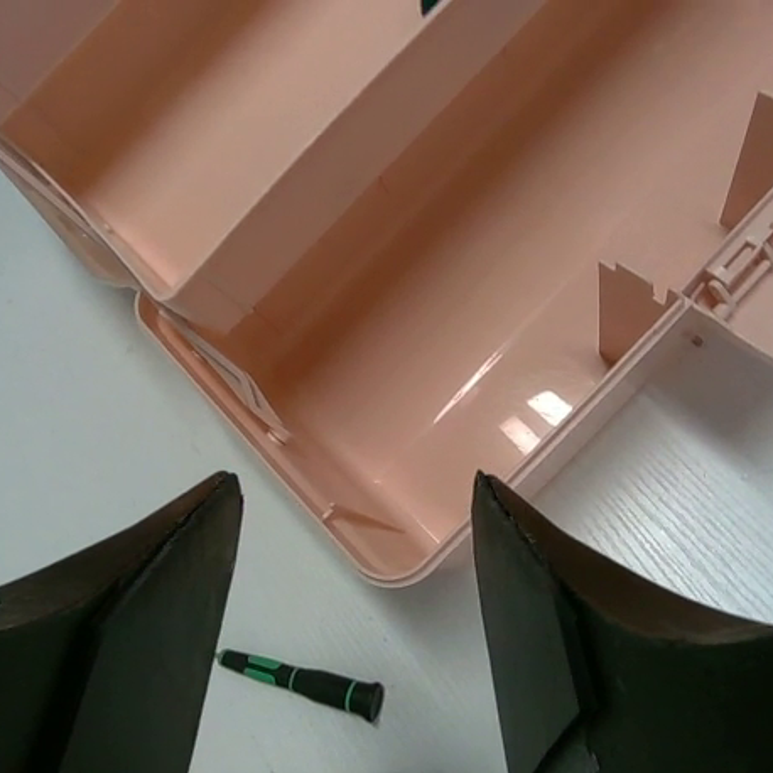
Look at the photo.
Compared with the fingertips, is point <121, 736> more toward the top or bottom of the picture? bottom
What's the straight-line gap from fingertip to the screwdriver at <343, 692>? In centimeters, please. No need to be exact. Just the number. 23
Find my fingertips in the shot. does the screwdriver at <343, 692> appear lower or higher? lower
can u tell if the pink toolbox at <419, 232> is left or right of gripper right
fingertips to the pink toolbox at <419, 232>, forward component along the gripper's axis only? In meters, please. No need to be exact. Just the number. 0.28
